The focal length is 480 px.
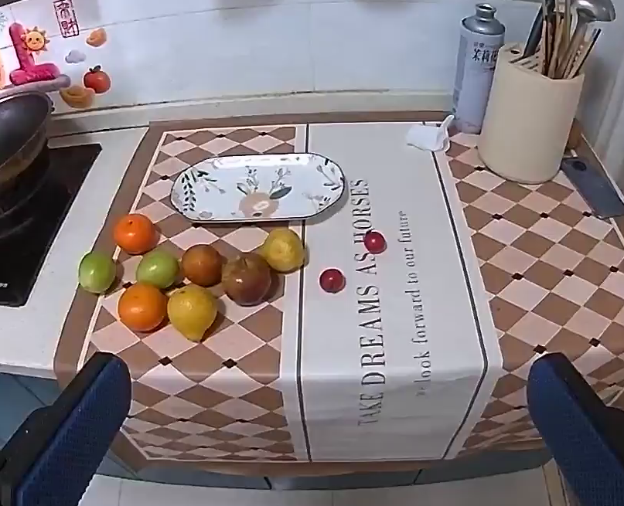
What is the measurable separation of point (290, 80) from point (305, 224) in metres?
0.334

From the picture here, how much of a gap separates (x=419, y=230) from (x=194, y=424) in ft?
1.426

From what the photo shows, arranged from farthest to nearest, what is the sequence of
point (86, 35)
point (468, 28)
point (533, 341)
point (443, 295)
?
point (86, 35) > point (468, 28) > point (443, 295) > point (533, 341)

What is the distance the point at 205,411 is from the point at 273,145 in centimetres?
48.7

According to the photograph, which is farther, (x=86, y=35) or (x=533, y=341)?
(x=86, y=35)

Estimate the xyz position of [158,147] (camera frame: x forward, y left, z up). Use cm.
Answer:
(88.2, 30.0, 20.3)

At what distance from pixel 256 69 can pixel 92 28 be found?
1.116ft

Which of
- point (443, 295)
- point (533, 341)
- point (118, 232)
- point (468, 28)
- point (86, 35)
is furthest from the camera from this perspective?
point (86, 35)

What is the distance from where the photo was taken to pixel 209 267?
624 mm

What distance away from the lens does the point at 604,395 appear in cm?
63.1

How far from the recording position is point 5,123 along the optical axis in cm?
79.0

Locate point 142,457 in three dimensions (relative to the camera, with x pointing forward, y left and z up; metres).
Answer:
(0.753, 0.299, -0.365)

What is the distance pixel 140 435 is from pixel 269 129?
601 mm

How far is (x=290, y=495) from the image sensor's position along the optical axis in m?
1.146

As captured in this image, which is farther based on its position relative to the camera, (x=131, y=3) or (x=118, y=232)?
(x=131, y=3)

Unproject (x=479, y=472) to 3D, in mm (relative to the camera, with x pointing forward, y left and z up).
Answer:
(1126, -439, -594)

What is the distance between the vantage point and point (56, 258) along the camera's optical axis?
69.9 cm

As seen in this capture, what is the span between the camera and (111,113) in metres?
0.919

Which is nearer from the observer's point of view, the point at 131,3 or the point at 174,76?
the point at 131,3

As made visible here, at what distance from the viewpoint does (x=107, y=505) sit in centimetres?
112.2

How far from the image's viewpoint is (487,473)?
113.6 cm

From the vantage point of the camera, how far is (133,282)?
2.173ft

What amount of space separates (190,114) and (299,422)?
2.092 ft
